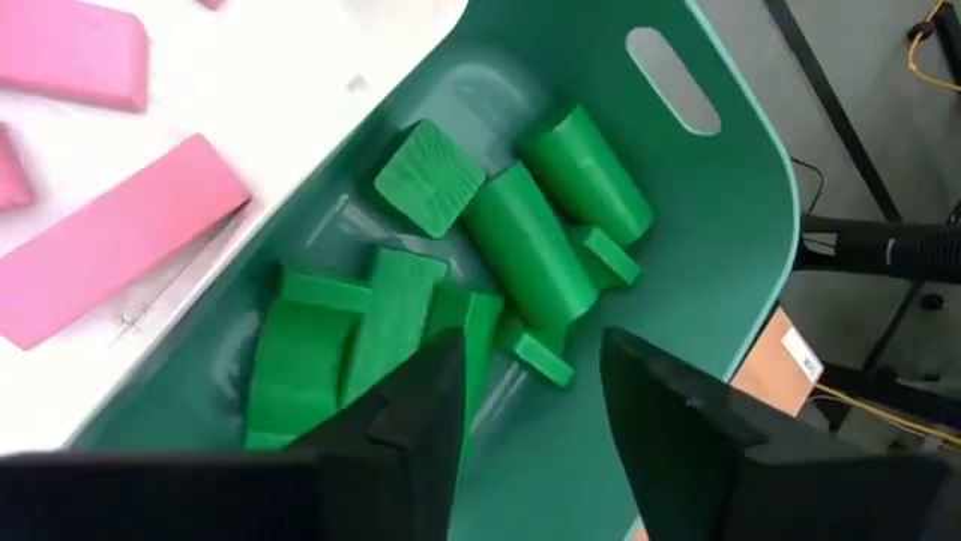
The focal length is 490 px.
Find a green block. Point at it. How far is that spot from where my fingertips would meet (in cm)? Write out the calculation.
Where the fingertips would meet: pixel (527, 356), depth ≈ 10.9 cm
Green block: pixel (428, 181), depth ≈ 17.2 cm
Forward = object depth − fingertip depth = 17.2 − 10.9 = 6.3 cm
Right of the fingertips ≈ -2.8 cm
Down from the fingertips ≈ -5.1 cm
Distance = √(forward² + right² + down²) = √(6.3² + (-2.8)² + (-5.1)²) = 8.6 cm
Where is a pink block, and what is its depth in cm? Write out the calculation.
Location: (87, 256)
Edge pixels: (87, 205), (134, 278)
Apparent span = √((134 − 87)² + (278 − 205)²) = 87 px
True span ≈ 2.5 cm
Distance from the camera = focal length × true span / apparent span = 490 × 2.5 / 87 = 14.1 cm
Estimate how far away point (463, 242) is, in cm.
20.9
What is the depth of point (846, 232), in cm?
130.5
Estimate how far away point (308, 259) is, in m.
0.18
